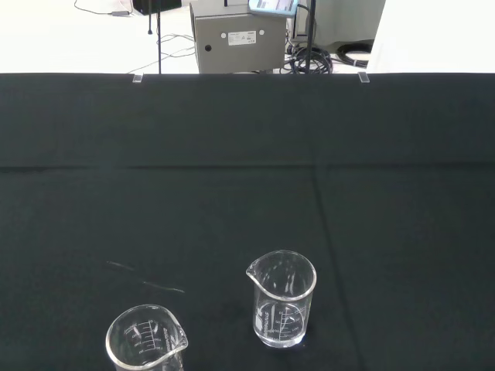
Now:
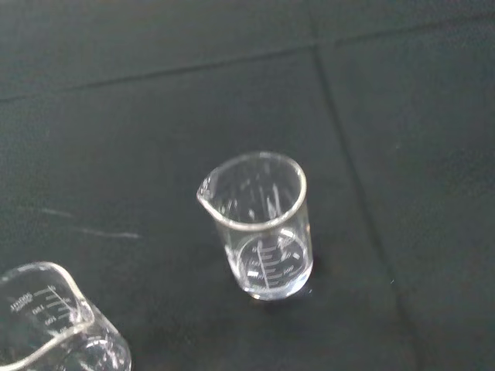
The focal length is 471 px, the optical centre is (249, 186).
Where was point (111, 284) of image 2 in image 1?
hidden
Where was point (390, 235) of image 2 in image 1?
[357, 314]
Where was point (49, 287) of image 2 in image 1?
[148, 321]
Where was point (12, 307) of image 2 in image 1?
[125, 331]
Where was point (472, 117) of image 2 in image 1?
[416, 240]
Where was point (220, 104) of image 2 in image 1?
[242, 200]
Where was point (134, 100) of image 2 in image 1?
[177, 185]
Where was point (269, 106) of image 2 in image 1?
[278, 207]
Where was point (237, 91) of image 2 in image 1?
[255, 191]
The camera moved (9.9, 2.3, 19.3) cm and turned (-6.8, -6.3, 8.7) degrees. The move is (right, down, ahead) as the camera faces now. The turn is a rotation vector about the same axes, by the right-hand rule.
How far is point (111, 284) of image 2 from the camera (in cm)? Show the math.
Same point in image 1: hidden, so can't triangulate
Depth ≈ 39.3 cm
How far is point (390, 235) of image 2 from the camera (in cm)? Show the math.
Same point in image 1: (357, 314)
Lens distortion: small
With the camera's turn undone = (357, 314) rotated by (6.8, 6.3, -8.7) degrees = (424, 237)
Disparity in x = 424 − 390 = 34 px
Pixels from centre = 424 − 249 = 175 px
Depth = (focal length × move right − pixels from centre × move ahead) / disparity = (471 × 9.9 − 175 × 19.3) / 34 = (4662.9 − 3377.5) / 34 = 1285.4 / 34 = 37.8 cm
